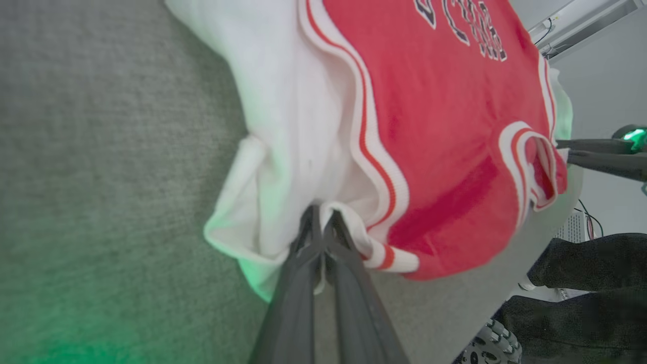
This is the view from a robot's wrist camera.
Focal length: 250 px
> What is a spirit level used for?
It is used to check whether a surface is perfectly horizontal or vertical.
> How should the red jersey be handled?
Grip it gently by its edges and lift it slowly so the fabric doesn't snag or bunch up.
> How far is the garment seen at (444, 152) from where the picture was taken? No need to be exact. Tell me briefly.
Maybe 143 millimeters.
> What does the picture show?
Dark gripper fingers are pinching white fabric beside a red jersey with white trim on a grey surface, with another gripper at the right and part of a person in dark trousers beyond.
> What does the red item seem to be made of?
It seems to be made of soft fabric.
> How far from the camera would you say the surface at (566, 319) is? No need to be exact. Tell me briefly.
Depth: 473 millimeters.
